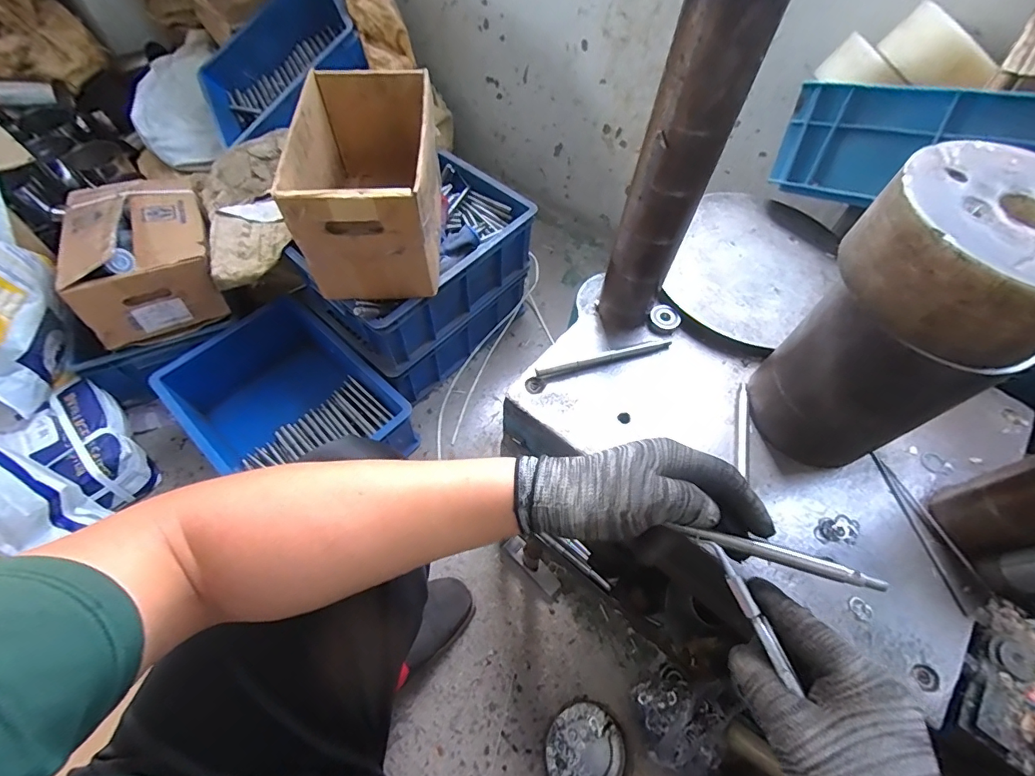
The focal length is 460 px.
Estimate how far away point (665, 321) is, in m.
0.54
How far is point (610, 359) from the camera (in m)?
0.52
